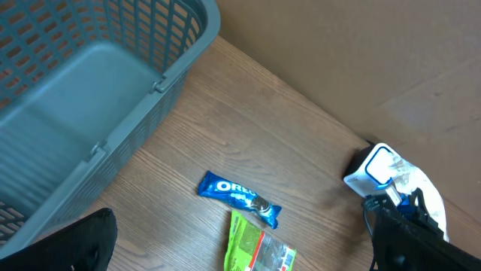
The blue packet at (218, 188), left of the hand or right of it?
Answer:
left
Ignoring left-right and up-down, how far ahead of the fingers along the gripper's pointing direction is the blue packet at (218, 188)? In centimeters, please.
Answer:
34 centimeters
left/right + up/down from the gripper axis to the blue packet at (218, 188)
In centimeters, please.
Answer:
5 centimeters to the left, 25 centimeters down
